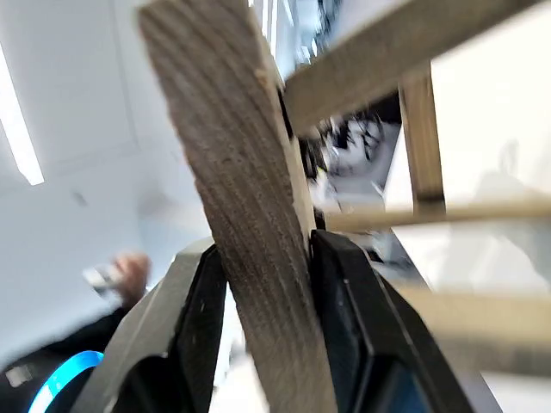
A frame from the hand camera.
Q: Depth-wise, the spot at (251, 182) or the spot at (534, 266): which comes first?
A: the spot at (251, 182)
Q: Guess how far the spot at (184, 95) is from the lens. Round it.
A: 0.07 metres
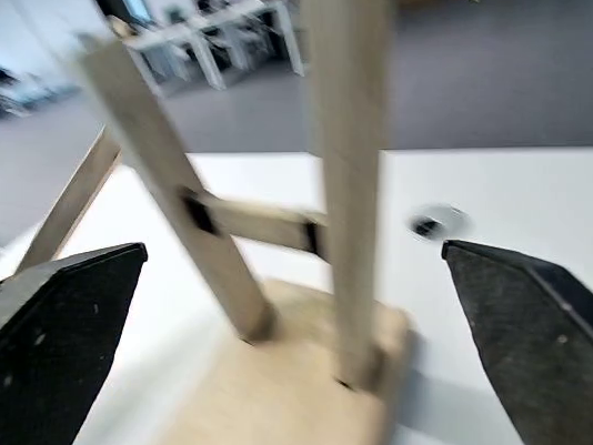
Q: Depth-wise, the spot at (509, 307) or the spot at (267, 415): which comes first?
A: the spot at (509, 307)
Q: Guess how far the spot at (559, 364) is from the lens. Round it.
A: 0.06 metres
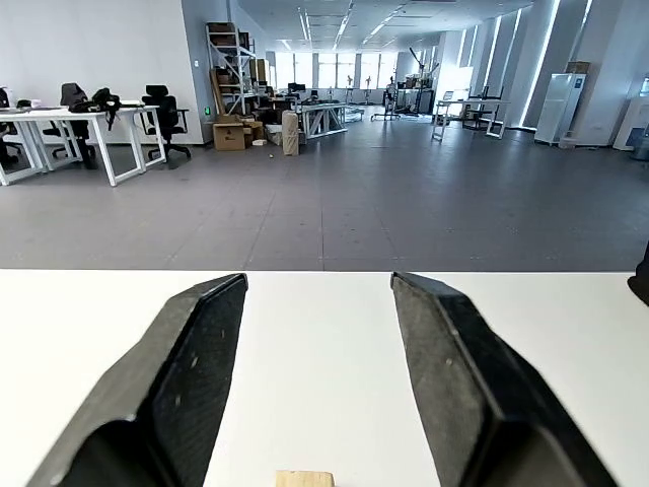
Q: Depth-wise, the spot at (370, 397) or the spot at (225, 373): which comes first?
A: the spot at (225, 373)
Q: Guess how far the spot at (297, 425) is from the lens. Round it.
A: 0.23 metres
